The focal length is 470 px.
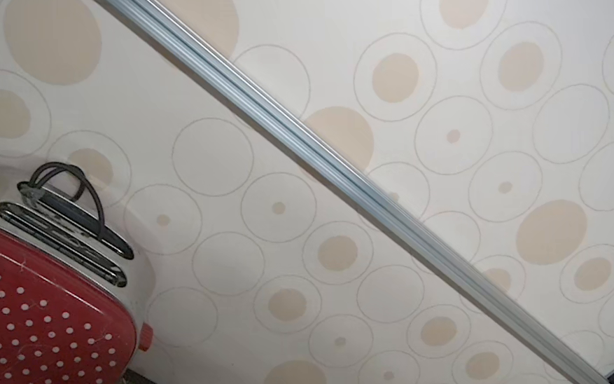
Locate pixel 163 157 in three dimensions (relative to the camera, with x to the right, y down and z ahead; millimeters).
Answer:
(-186, -42, 599)

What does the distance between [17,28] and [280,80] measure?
302 millimetres

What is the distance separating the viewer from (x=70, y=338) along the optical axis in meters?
0.480

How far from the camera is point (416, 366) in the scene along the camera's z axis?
0.798 meters

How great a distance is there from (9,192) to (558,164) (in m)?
0.695

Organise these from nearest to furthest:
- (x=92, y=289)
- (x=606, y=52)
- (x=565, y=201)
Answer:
(x=92, y=289) < (x=606, y=52) < (x=565, y=201)

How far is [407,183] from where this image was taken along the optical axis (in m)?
0.650

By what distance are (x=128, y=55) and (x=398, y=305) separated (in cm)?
51.3

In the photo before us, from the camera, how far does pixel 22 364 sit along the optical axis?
476 millimetres

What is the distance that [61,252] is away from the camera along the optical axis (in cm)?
48.5

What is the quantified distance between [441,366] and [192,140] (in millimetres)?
541

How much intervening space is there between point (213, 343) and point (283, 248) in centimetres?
19.3

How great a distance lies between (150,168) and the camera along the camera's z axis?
1.983 ft

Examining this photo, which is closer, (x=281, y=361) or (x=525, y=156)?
(x=525, y=156)

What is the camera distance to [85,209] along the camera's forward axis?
0.586m

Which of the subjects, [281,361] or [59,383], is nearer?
[59,383]

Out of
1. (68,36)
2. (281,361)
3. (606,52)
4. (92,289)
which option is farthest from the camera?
(281,361)

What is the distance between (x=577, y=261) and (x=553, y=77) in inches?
11.39

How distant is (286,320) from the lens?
734 mm

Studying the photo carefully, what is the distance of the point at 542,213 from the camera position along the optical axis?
694 millimetres

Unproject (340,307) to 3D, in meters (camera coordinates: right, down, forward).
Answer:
(0.051, 0.166, 0.734)

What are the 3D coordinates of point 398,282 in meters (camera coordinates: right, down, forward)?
(0.138, 0.127, 0.724)

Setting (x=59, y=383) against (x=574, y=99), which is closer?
(x=59, y=383)
